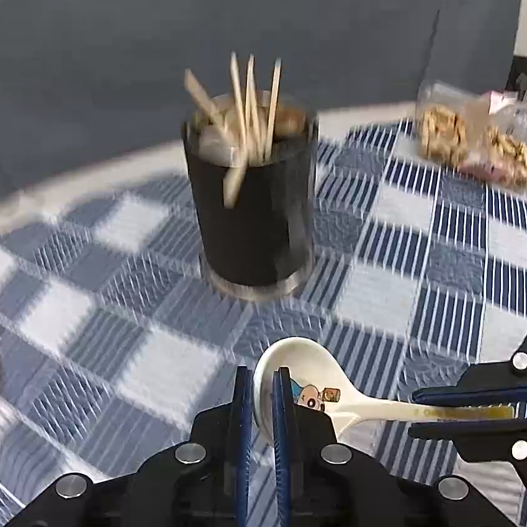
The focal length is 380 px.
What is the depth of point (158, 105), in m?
0.48
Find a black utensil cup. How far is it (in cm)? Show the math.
Position in the image: (254, 243)
Endpoints: (195, 207), (312, 205)
Size in the image = √((312 - 195)² + (207 - 205)²) = 117 px
Actual size ≈ 9.6 cm
Depth = focal length × actual size / size in the image = 380 × 9.6 / 117 = 31.2 cm
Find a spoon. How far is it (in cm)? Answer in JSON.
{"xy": [310, 361], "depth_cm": 16.2}
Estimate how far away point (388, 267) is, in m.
0.39
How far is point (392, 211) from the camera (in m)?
0.44
